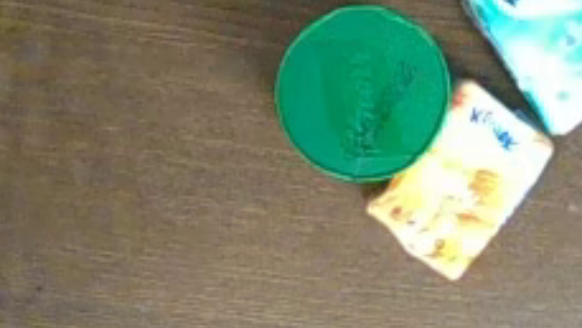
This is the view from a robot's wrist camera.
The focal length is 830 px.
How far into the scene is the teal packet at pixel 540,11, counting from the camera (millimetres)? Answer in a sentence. Measured from the camera, the teal packet at pixel 540,11 is 361 mm away.
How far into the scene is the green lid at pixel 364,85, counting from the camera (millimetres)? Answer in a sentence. Measured from the camera, the green lid at pixel 364,85 is 310 mm away.
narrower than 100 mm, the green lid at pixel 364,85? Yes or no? yes
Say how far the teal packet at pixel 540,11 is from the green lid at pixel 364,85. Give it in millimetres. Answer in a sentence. The 3D distance between the teal packet at pixel 540,11 and the green lid at pixel 364,85 comes to 101 mm.
